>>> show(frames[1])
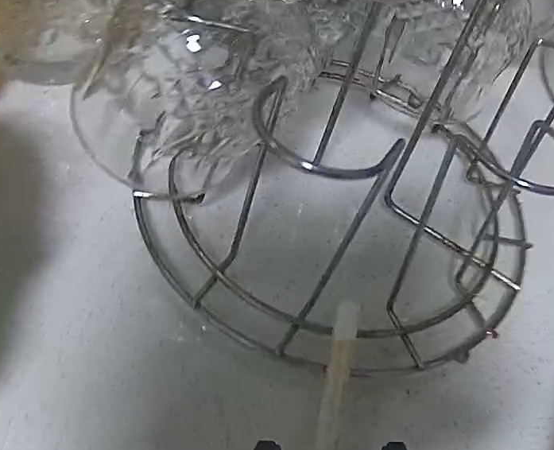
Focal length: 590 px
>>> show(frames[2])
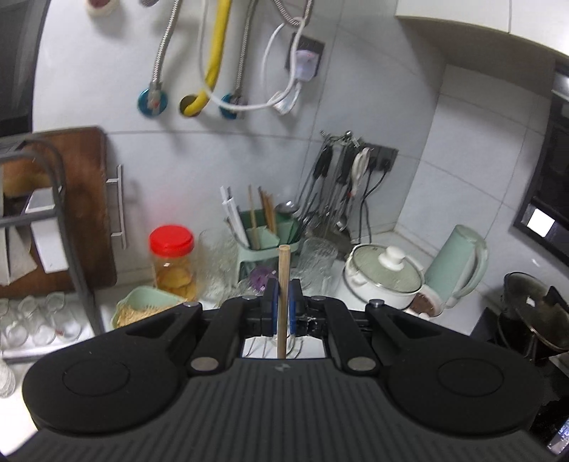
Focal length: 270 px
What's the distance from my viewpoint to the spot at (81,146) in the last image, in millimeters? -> 330
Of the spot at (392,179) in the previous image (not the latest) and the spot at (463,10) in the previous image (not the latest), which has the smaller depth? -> spot at (463,10) in the previous image (not the latest)
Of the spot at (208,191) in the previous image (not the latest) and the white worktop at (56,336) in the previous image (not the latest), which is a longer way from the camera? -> spot at (208,191) in the previous image (not the latest)
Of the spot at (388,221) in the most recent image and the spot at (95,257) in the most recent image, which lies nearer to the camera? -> spot at (95,257) in the most recent image
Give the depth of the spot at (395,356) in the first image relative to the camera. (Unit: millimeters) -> 207
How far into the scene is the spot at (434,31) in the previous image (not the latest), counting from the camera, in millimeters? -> 226
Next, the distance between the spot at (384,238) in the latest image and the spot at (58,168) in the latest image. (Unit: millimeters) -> 1103
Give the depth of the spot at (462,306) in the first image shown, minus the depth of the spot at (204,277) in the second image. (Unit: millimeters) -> -323
